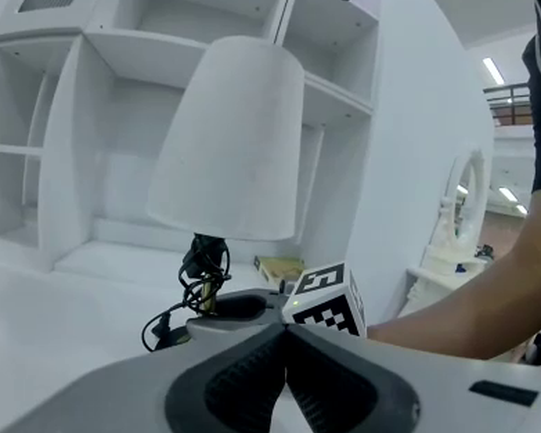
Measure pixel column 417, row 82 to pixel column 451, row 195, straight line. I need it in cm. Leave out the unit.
68.8
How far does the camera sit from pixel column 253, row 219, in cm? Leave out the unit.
15.7
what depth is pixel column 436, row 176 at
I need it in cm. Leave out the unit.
96.7
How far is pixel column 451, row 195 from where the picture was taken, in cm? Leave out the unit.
100.6
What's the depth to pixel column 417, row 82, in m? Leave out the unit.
0.810
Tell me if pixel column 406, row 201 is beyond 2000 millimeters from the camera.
no
